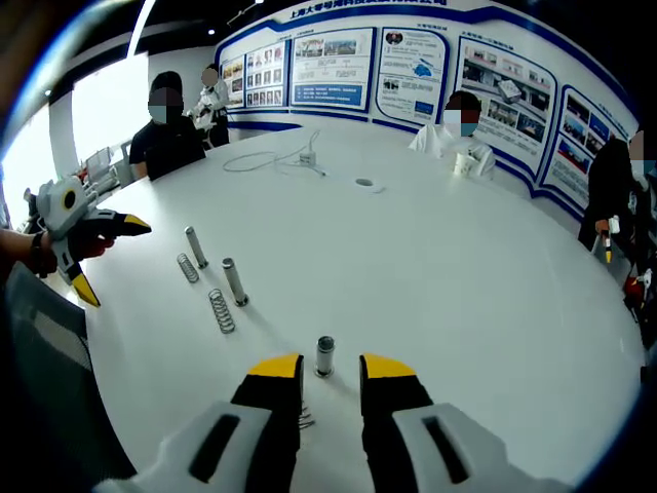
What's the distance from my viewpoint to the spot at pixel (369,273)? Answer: 25.8 centimetres.
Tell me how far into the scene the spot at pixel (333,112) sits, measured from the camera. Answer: 214.7 centimetres.
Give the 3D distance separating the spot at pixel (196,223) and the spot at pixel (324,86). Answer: 253.2 centimetres.
